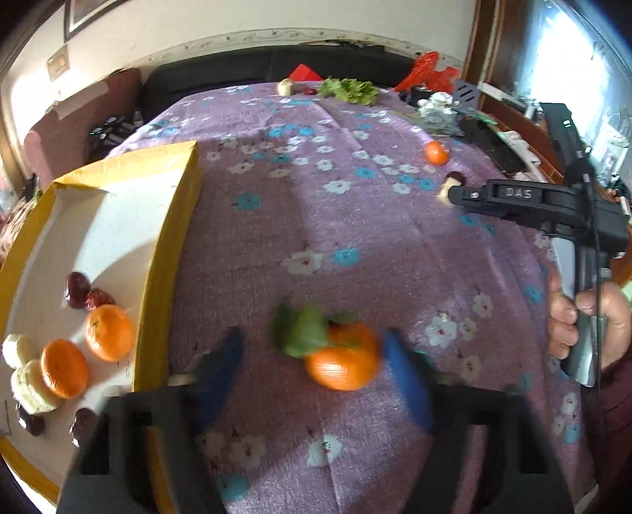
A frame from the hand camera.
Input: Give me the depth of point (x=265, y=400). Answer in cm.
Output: 11.3 centimeters
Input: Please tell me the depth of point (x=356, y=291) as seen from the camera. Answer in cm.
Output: 15.7 centimeters
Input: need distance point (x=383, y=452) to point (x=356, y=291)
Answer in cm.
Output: 10.2 centimeters
